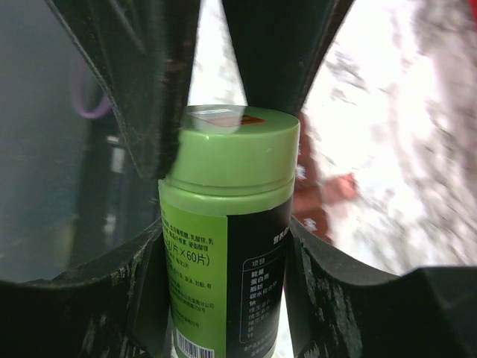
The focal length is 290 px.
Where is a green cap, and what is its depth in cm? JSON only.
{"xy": [237, 149], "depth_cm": 8.0}
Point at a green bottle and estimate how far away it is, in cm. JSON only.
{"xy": [226, 193], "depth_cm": 8.5}
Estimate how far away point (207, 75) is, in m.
0.409
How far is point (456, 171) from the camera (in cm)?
30.1
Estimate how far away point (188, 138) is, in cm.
8.1
